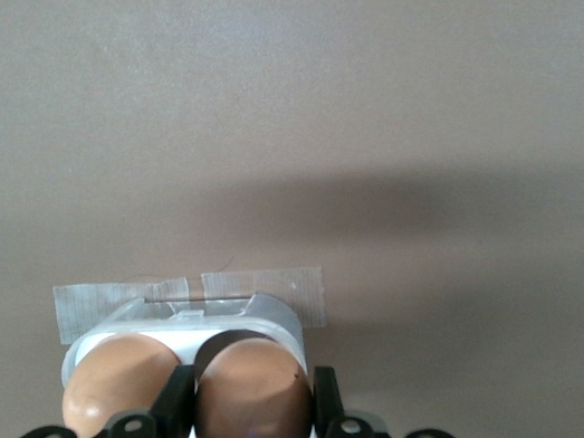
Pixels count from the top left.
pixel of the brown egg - x=254, y=392
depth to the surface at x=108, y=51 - 7 in
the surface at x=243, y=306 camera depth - 8 in
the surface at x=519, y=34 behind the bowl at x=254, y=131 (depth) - Not in frame
